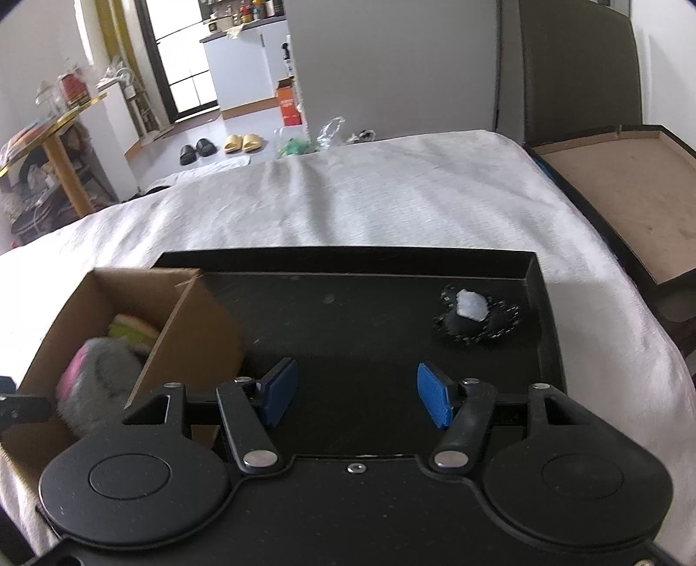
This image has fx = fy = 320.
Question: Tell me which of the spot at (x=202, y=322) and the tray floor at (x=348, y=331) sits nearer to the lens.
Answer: The spot at (x=202, y=322).

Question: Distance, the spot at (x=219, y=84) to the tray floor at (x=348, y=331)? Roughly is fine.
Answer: 262 centimeters.

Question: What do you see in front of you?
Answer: I see two black gripper arms with blue tips over a black tray holding a small dark object with a beaded-looking edge, with an open cardboard box of soft items on the left, a white cloth underneath and shoes on the floor in the background.

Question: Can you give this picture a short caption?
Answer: Robot grippers over a black tray

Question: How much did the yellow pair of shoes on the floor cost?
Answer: I can't tell what they cost from a photo.

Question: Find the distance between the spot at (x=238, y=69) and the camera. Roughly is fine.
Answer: 194 centimeters.

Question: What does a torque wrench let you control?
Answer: It lets you control how tightly a bolt or nut is turned.

